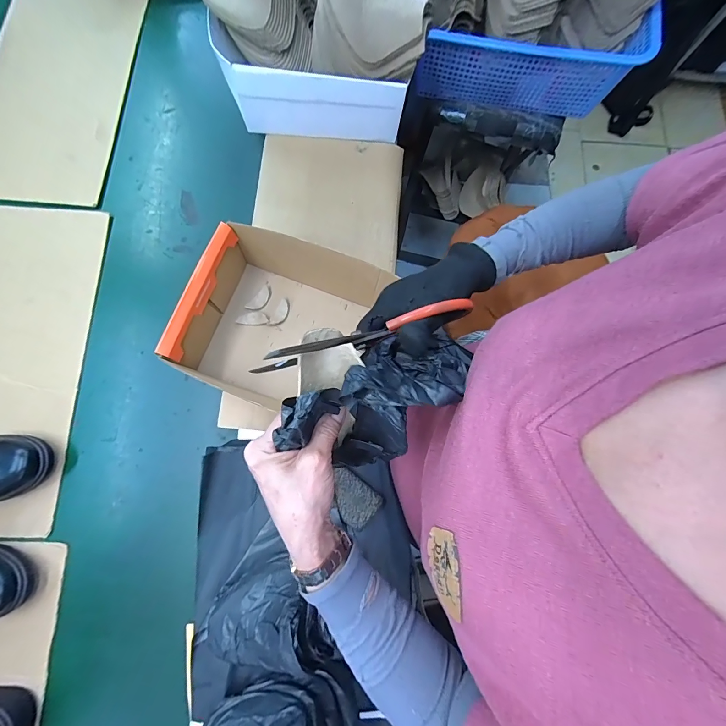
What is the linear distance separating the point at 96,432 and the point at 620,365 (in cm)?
66.7

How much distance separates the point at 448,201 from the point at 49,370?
1.00 meters

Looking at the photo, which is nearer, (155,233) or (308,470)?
(308,470)

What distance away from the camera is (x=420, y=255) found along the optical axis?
1.40 meters

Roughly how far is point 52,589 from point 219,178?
0.69m

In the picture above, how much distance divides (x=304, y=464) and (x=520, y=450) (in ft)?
0.48

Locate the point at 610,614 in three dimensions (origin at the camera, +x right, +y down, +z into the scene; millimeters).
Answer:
(104, 106, 145)

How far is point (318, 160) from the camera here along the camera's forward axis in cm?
58.9

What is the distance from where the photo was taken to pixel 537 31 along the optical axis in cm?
59.3

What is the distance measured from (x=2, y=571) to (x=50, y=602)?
7.5 cm

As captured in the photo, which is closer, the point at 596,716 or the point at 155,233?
the point at 596,716

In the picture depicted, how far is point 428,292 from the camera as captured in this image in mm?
310

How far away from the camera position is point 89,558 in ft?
1.65

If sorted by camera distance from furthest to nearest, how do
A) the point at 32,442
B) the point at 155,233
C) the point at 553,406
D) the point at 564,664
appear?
the point at 155,233
the point at 32,442
the point at 553,406
the point at 564,664

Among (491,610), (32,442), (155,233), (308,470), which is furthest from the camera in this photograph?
(155,233)

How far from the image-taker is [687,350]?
0.16 meters

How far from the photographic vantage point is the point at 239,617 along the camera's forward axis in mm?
361

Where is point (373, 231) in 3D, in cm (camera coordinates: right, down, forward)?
(1.9, -22.6, 59.5)

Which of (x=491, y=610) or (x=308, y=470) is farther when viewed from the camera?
(x=308, y=470)

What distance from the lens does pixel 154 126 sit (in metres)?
0.64

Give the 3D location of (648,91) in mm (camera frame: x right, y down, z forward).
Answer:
(1387, -1318, 1683)

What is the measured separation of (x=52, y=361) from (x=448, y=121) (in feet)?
2.95

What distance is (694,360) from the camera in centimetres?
15.8
